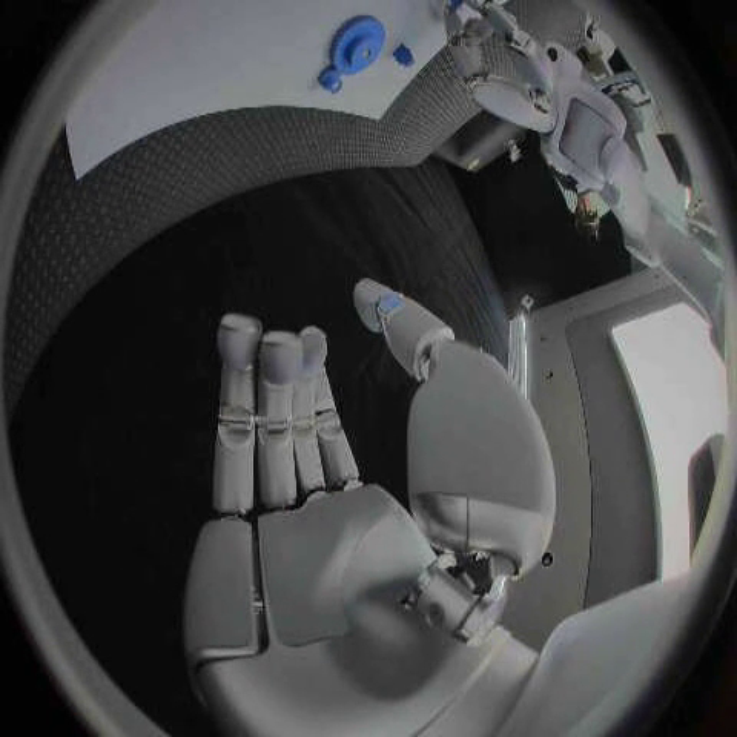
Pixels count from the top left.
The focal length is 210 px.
the surface at x=264, y=152 z-depth:
0.185 meters
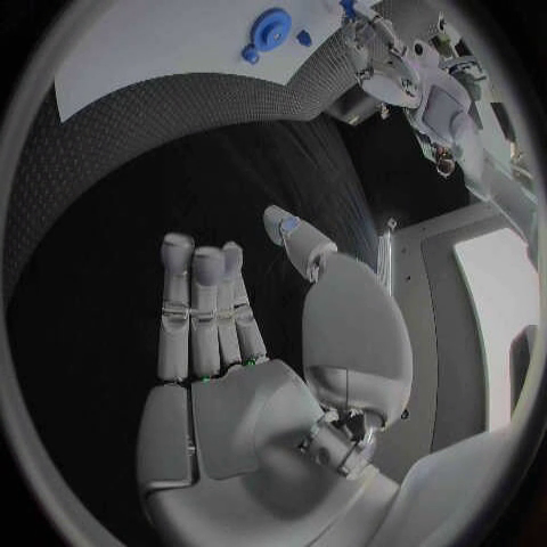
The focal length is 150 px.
the surface at x=237, y=112 z-depth:
0.262 meters
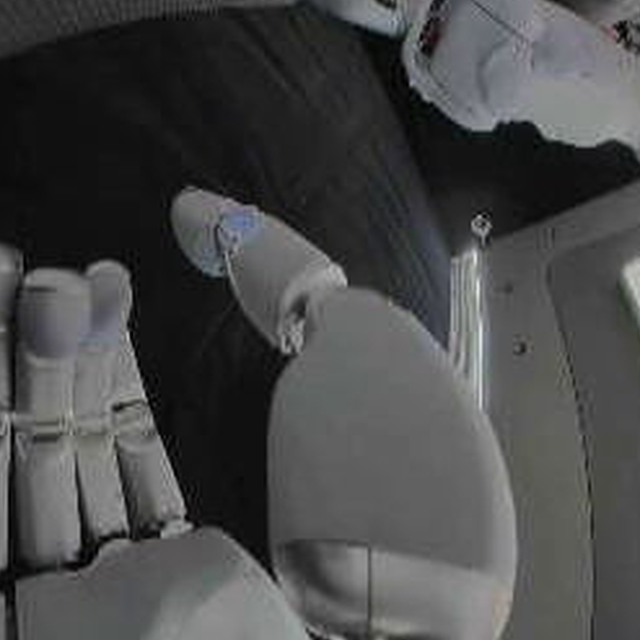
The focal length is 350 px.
the surface at x=66, y=6 z-depth:
0.186 meters
